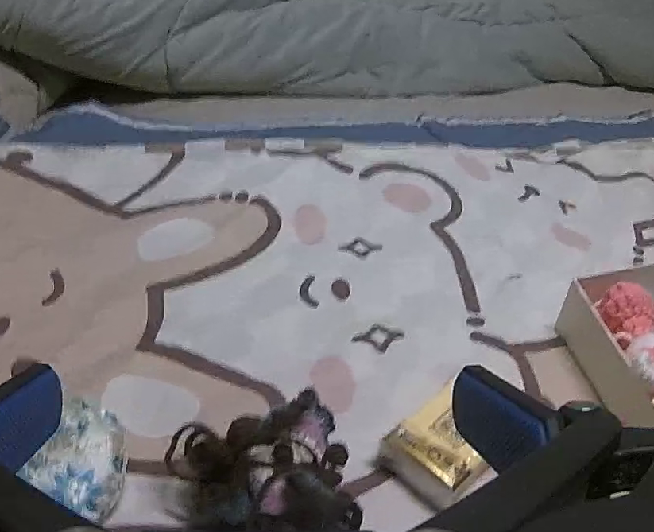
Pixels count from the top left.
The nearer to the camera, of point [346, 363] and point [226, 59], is point [346, 363].
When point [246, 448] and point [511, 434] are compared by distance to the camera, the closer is point [511, 434].
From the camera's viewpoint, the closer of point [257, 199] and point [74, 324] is point [74, 324].
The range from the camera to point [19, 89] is 619 millimeters.
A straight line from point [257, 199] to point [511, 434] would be 439 millimeters long.
